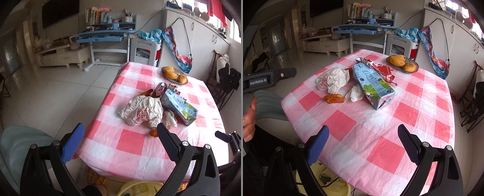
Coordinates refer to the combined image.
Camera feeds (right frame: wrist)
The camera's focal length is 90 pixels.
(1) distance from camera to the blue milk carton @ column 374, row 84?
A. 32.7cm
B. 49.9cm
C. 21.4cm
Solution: C
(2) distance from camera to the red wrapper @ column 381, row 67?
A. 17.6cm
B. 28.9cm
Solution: B
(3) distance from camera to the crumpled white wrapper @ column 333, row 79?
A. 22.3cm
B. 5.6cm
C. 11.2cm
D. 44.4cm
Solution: A
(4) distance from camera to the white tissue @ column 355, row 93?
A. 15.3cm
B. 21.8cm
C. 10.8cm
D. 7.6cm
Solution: B
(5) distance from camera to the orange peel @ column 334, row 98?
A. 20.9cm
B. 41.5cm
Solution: A
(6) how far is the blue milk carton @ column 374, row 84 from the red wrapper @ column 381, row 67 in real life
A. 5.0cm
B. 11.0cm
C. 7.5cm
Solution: B
